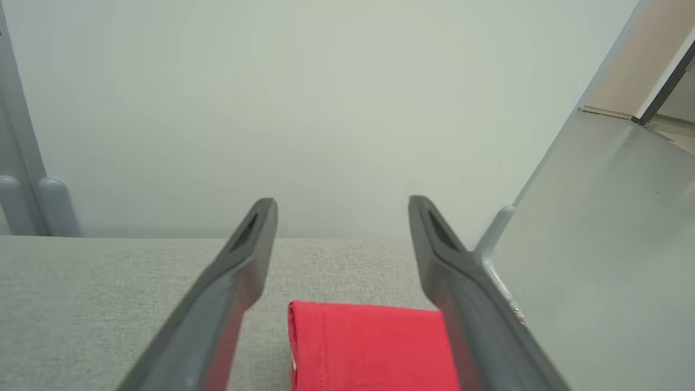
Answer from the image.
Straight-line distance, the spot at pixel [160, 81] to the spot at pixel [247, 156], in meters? Just about 0.18 meters.
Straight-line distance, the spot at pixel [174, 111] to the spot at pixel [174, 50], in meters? Just about 0.10 meters.
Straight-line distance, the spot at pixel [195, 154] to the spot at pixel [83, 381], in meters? Just about 0.41 meters.
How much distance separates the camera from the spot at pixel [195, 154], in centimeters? Roughly 56 centimeters.
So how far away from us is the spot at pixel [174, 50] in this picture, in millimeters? Estimated at 460 millimeters.
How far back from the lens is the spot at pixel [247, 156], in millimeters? Around 591 millimeters.
